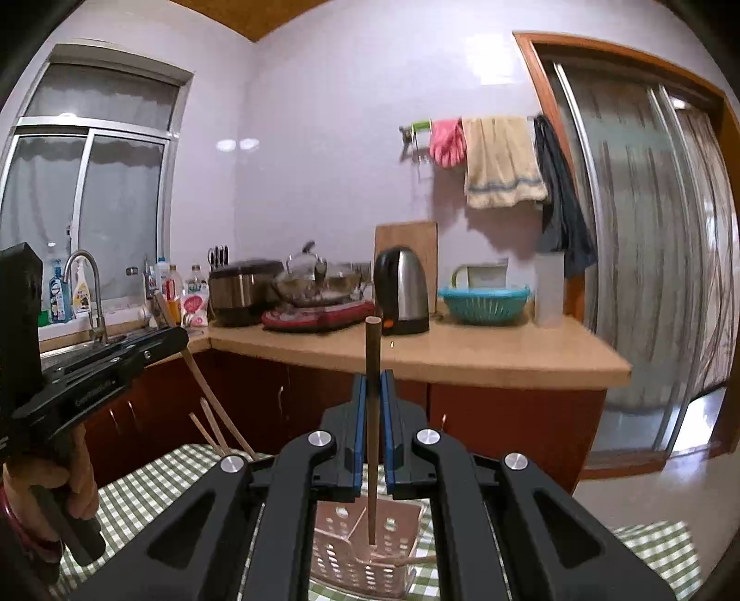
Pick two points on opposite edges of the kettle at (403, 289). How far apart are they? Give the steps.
Real span ≈ 13.8 cm
Edges: (375, 293), (426, 287)
Span in the image = √((426 - 375)² + (293 - 287)²) = 51 px
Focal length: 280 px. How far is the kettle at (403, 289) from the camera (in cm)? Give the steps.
Distance = focal length × real span / span in the image = 280 × 13.8 / 51 = 75.8 cm
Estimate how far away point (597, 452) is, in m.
1.02
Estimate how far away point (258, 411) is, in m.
0.79
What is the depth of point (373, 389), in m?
0.11
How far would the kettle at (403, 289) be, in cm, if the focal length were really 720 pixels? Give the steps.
Distance = focal length × real span / span in the image = 720 × 13.8 / 51 = 194.8 cm
